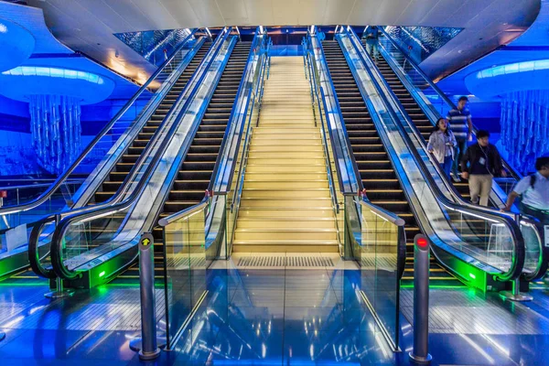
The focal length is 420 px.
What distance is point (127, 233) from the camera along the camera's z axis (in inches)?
240

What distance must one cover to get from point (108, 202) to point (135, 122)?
4238 millimetres

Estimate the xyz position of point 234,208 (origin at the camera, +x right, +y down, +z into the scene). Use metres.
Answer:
(-0.67, 0.42, 6.94)

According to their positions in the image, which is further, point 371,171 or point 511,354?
point 371,171

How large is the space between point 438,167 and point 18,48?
8.46 metres

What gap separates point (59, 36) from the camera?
9.85 meters

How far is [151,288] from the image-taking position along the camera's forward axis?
9.98 feet

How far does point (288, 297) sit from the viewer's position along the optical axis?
436cm

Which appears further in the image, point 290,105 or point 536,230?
point 290,105

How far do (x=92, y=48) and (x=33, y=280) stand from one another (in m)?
7.91

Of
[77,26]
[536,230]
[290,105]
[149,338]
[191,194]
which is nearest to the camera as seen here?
[149,338]

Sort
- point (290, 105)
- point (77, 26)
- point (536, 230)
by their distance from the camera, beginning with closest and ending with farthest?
point (536, 230) → point (77, 26) → point (290, 105)

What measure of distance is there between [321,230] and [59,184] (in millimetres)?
4347

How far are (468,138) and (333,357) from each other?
5.53m

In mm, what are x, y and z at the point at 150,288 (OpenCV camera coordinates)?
(-907, 773, 3037)

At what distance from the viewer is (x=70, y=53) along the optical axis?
36.4 feet

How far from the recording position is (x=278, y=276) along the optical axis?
5121 mm

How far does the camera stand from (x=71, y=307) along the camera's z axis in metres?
4.13

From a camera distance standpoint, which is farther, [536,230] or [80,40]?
[80,40]

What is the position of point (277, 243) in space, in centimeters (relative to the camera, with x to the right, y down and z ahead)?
(5, 95, 646)

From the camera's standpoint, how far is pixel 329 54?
15531 mm

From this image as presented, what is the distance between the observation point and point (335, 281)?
497 cm

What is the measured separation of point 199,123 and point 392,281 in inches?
300
